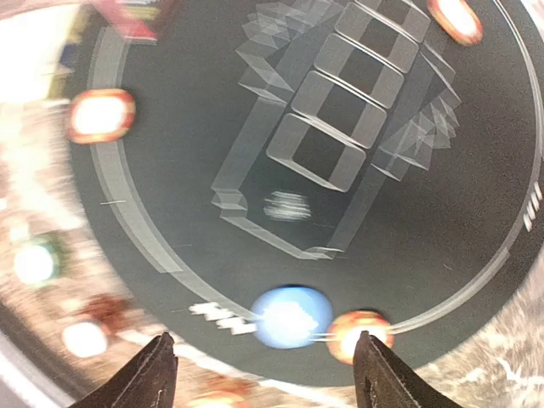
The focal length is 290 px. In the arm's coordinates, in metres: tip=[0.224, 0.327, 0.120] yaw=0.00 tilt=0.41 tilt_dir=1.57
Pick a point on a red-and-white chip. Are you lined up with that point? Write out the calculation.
Red-and-white chip: at (103, 112)
Going straight down, the gripper lands at: (266, 273)
Error right in the picture ~ -0.117 m
Error up in the picture ~ 0.116 m
Picture right, in the arm's axes = (cos(yaw), sin(yaw)) = (cos(0.00), sin(0.00)) = (1.000, 0.000)
Picture up, in the arm's axes = (-sin(yaw), cos(yaw)) = (0.000, 1.000)
Move = error right * picture right + error up * picture up = -0.117 * (1.000, 0.000) + 0.116 * (0.000, 1.000) = (-0.117, 0.116) m
Target = tip + move = (0.224, 0.327) + (-0.117, 0.116) = (0.107, 0.443) m
Distance to move = sqrt((-0.117)**2 + 0.116**2) = 0.165 m
Lined up (within 0.02 m)? 0.165 >= 0.02, so no
